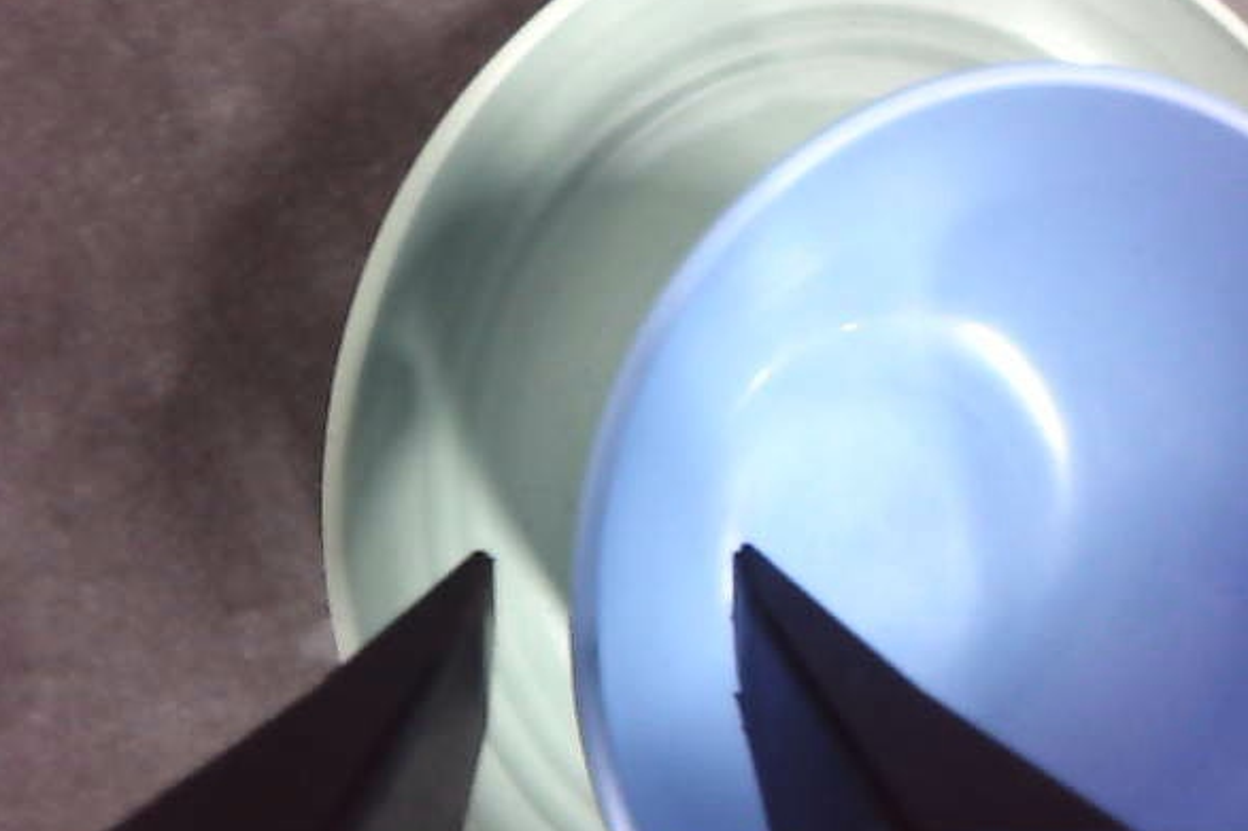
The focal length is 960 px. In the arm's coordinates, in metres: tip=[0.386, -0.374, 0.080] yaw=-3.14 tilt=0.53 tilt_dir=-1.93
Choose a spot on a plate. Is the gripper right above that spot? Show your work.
Plate: pixel (698, 56)
Where the gripper would land: (612, 571)
Error right in the picture ≈ 0.020 m
Error up in the picture ≈ 0.086 m
Picture right, in the arm's axes = (cos(yaw), sin(yaw)) = (cos(-3.14), sin(-3.14)) = (-1.000, -0.002)
Picture up, in the arm's axes = (-sin(yaw), cos(yaw)) = (0.002, -1.000)
Move = error right × picture right + error up × picture up = 0.020 × (-1.000, -0.002) + 0.086 × (0.002, -1.000) = (-0.020, -0.086) m
Target = tip + move = (0.386, -0.374) + (-0.020, -0.086) = (0.366, -0.460) m
Distance to move = √((-0.020)² + (-0.086)²) = 0.088 m
Lined up (within 0.02 m)? 0.088 ≥ 0.02, so no
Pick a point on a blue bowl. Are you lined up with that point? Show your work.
Blue bowl: pixel (964, 366)
Where the gripper would land: (612, 571)
Error right in the picture ≈ 0.072 m
Error up in the picture ≈ 0.033 m
Picture right, in the arm's axes = (cos(yaw), sin(yaw)) = (cos(-3.14), sin(-3.14)) = (-1.000, -0.002)
Picture up, in the arm's axes = (-sin(yaw), cos(yaw)) = (0.002, -1.000)
Move = error right × picture right + error up × picture up = 0.072 × (-1.000, -0.002) + 0.033 × (0.002, -1.000) = (-0.072, -0.033) m
Target = tip + move = (0.386, -0.374) + (-0.072, -0.033) = (0.314, -0.407) m
Distance to move = √((-0.072)² + (-0.033)²) = 0.079 m
Lined up (within 0.02 m)? 0.079 ≥ 0.02, so no
